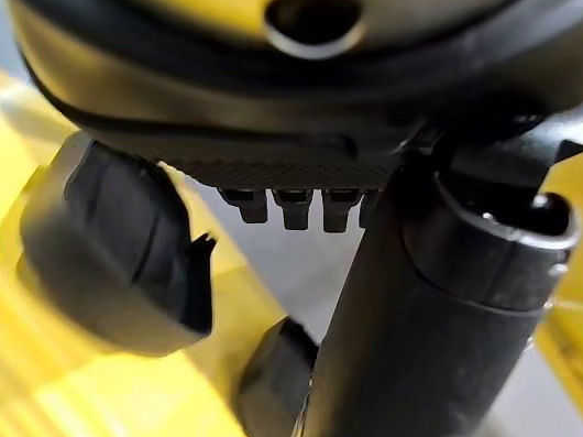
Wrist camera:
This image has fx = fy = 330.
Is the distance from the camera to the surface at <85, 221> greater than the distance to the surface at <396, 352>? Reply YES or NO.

YES

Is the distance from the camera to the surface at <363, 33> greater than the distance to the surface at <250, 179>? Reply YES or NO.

NO

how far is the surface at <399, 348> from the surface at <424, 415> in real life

Roughly 1.7 cm

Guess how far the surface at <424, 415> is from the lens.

Roughly 6.6 cm

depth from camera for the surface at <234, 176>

Roughly 8.2 cm

